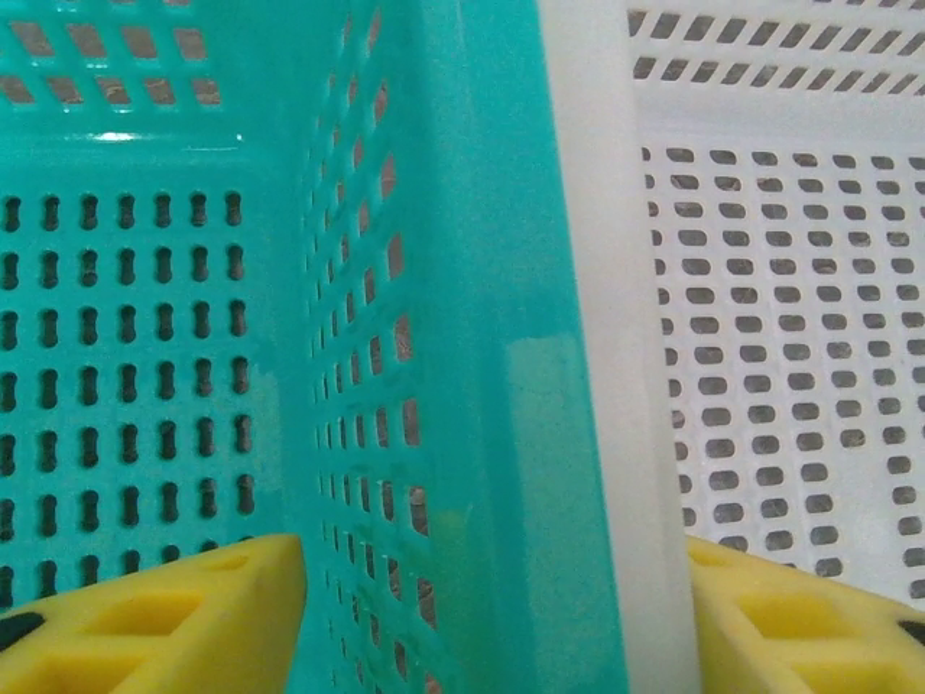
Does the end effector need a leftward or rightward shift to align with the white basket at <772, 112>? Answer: Right.
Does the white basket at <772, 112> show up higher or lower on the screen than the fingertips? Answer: Higher.
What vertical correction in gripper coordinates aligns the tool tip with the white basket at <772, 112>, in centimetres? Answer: Up by 6.1cm.
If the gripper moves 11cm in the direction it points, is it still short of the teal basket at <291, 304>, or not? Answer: No.
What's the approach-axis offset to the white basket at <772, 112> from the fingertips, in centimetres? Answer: Approximately 13.8cm.
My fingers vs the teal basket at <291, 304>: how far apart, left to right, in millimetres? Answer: Left by 48mm.
